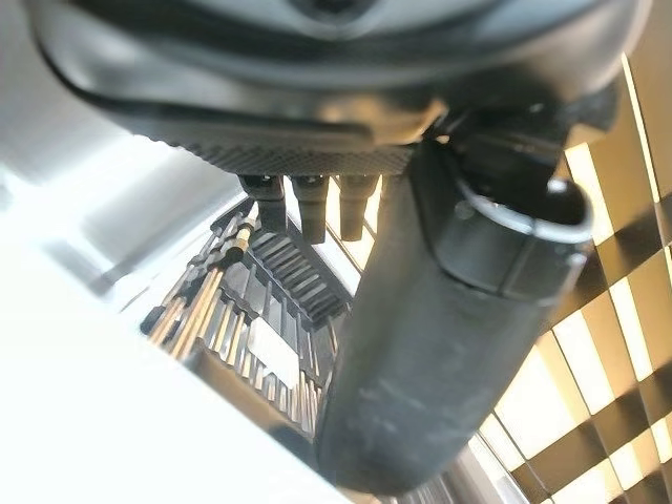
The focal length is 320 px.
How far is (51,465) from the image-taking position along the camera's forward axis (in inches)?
3.10

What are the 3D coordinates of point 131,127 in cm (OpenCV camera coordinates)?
(-4.1, -2.5, 6.0)

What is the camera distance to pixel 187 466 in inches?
3.93

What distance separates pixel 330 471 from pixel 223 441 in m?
0.051

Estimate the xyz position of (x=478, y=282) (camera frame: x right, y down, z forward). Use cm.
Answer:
(2.0, 0.3, 4.9)

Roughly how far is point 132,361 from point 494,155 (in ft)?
0.440

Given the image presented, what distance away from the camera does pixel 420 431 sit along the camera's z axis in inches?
2.63

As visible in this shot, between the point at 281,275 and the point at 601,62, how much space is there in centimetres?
39.6

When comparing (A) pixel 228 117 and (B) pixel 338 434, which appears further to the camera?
(B) pixel 338 434

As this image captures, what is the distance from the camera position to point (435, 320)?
0.055 meters

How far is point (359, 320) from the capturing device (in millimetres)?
67

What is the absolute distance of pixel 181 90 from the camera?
0.165 feet

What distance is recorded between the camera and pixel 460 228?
0.047 metres

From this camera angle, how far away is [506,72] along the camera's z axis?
0.150 ft

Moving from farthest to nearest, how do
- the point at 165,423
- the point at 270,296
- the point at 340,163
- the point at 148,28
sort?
1. the point at 270,296
2. the point at 165,423
3. the point at 340,163
4. the point at 148,28

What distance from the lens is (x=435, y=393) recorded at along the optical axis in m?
0.062

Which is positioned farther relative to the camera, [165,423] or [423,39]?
[165,423]

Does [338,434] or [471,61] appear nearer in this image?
[471,61]

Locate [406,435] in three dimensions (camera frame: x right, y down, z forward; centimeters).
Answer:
(1.2, 3.7, 6.8)

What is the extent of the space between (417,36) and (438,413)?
6.5 cm

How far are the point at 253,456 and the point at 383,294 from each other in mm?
93

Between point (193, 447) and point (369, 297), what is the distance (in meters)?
0.087

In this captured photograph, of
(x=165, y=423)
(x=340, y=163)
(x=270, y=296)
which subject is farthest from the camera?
(x=270, y=296)
